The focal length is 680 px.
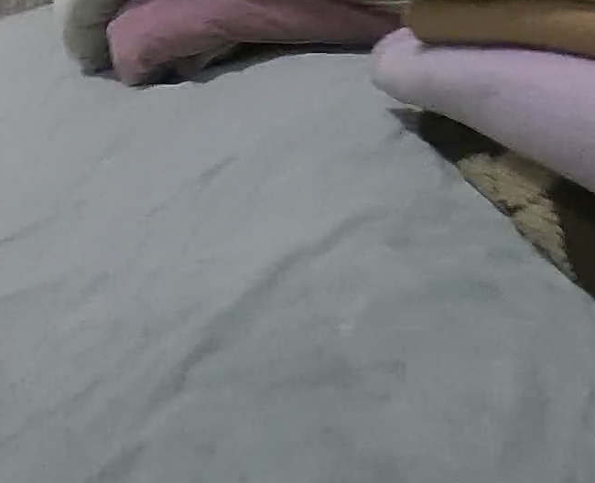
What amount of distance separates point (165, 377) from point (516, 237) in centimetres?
15.5

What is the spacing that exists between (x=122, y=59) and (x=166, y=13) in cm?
6.0

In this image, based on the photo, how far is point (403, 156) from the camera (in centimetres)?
35.4

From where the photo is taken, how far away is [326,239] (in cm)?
28.8

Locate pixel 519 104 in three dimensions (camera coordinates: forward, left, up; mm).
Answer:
(265, -90, 59)

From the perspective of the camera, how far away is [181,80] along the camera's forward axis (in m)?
0.57

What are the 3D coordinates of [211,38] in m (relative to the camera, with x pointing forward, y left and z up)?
(0.558, 0.067, 0.174)

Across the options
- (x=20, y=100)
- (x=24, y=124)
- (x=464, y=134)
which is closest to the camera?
(x=464, y=134)

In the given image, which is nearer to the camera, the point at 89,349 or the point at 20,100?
the point at 89,349

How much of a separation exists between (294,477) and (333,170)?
20.0cm

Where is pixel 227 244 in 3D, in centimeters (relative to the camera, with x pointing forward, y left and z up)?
(29.6, 3.0, -0.1)

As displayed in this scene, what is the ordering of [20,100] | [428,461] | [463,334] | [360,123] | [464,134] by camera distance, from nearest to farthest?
[428,461] < [463,334] < [464,134] < [360,123] < [20,100]

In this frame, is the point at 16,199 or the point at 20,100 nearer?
the point at 16,199

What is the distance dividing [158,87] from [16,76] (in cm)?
31.1

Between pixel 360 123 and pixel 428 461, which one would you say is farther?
pixel 360 123

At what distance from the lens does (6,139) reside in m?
0.54

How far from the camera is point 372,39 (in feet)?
1.85

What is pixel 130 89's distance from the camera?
585 mm

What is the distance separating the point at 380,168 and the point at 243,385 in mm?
164

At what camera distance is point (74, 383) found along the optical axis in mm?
228

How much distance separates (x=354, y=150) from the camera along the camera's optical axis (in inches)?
14.44

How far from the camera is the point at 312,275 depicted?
0.867 feet

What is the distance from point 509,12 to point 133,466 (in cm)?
23.1
